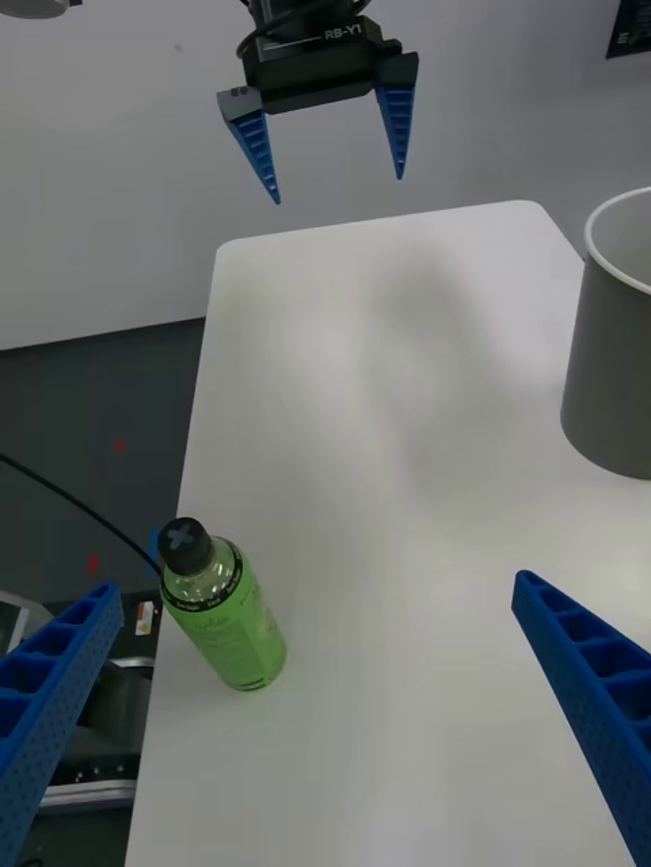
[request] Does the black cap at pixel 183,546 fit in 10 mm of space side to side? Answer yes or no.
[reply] No.
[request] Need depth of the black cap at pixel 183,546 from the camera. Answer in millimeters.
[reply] 321 mm.
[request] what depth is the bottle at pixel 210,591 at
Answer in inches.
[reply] 13.4 in.
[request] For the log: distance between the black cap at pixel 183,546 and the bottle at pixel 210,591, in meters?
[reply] 0.040 m.
